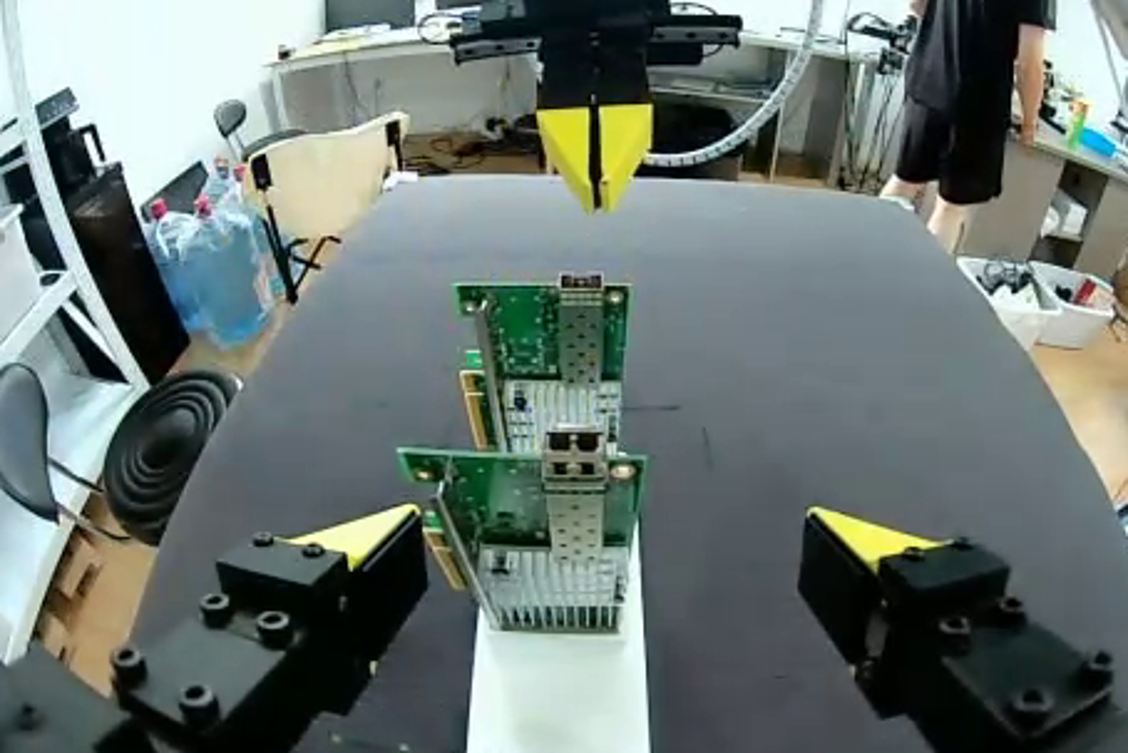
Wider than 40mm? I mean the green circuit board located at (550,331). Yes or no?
Yes.
